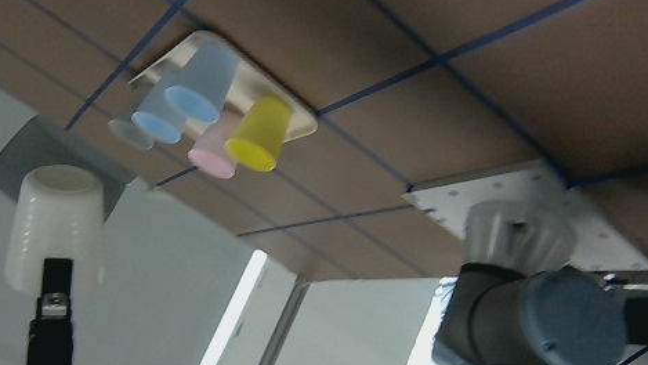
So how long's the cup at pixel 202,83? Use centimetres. 10.6 cm
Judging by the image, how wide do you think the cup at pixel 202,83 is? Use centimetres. 6.4 cm
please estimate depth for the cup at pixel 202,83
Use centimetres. 80.8 cm
